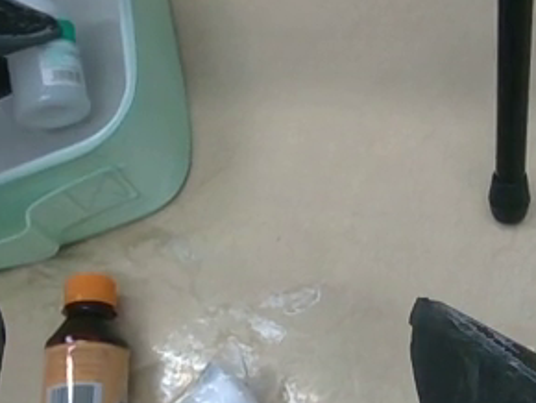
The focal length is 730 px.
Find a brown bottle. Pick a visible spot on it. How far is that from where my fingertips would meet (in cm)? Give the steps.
Where the fingertips would meet: at (201, 319), depth ≈ 14.9 cm
Brown bottle: at (85, 378), depth ≈ 35.9 cm
Ahead = object depth - fingertip depth = 35.9 - 14.9 = 21.0 cm
Right of the fingertips ≈ -5.9 cm
Down from the fingertips ≈ 5.4 cm
Distance = √(ahead² + right² + down²) = √(21.0² + (-5.9)² + 5.4²) = 22.5 cm
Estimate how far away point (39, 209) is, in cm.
39.0
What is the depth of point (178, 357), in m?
0.390
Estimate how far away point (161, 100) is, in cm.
39.8
